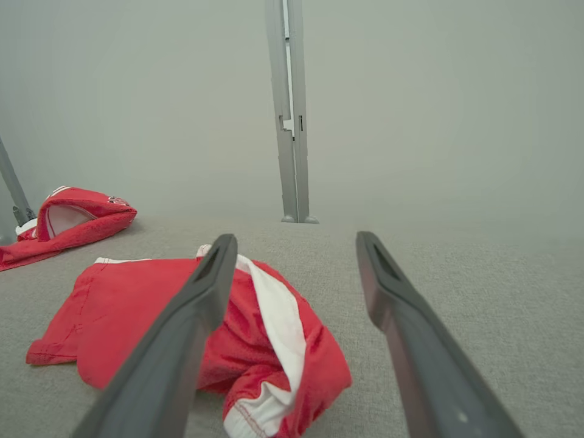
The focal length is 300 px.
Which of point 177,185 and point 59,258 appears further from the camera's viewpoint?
point 177,185

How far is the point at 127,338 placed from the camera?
238mm

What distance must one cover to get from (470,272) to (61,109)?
3.625 ft

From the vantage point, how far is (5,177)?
0.995 metres

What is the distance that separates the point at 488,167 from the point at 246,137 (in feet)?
1.851

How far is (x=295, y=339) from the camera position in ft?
0.556

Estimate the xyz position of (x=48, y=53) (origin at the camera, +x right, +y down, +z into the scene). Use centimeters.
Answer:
(-67.7, -46.3, 79.4)

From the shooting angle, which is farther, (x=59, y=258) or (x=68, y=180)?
(x=68, y=180)

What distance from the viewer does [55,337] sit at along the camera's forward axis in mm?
283

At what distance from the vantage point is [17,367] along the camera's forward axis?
0.260 meters

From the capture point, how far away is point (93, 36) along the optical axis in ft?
2.442

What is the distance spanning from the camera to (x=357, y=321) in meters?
0.284

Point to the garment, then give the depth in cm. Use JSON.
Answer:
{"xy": [140, 303], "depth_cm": 28.2}

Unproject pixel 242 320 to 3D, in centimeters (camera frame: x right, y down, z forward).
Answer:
(-3.2, 6.6, 19.5)

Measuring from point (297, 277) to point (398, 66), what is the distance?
0.515m

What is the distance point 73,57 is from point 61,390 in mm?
893

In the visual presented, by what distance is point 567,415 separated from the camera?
7.83 inches

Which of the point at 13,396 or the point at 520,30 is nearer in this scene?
the point at 13,396
